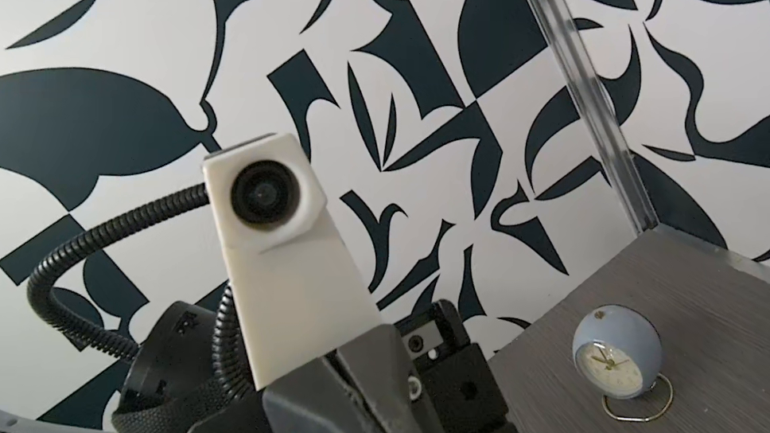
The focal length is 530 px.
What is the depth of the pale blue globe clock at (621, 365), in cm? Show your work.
Actual span ~ 8.5 cm
Edges: (593, 385), (660, 340)
Span in the image = sqrt((660 - 593)**2 + (385 - 340)**2) = 81 px
Distance from the camera = focal length * actual span / span in the image = 530 * 8.5 / 81 = 55.6 cm
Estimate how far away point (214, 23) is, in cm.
63.6
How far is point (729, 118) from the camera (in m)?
0.577
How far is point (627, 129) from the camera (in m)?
0.774
